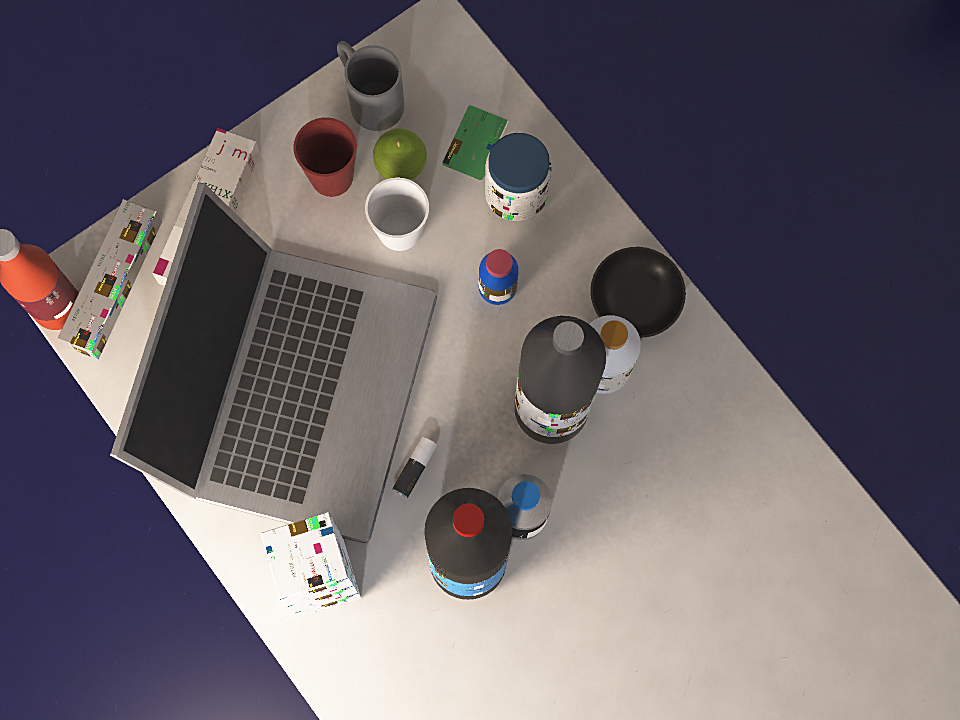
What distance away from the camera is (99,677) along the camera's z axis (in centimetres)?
263.9

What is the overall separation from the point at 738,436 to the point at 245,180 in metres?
0.664

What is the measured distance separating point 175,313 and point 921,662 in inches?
36.14

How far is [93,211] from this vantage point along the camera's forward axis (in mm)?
2851

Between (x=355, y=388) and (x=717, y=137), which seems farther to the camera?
(x=717, y=137)

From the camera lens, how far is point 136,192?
2.861 meters

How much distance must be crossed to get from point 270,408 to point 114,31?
1.397 m

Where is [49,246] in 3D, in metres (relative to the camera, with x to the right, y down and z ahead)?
(-0.786, -0.207, 2.833)

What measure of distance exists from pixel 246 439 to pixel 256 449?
0.056 feet

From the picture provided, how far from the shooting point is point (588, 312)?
1.854 metres

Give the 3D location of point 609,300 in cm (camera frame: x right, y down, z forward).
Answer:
(15.5, -7.1, 185.3)

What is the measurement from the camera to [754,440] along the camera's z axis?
181.6cm

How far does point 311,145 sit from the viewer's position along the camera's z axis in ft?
6.069

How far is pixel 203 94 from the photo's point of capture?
2.912 metres

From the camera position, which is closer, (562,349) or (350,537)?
(562,349)

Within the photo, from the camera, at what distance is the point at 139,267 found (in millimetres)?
1857

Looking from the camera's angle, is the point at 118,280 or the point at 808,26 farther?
the point at 808,26
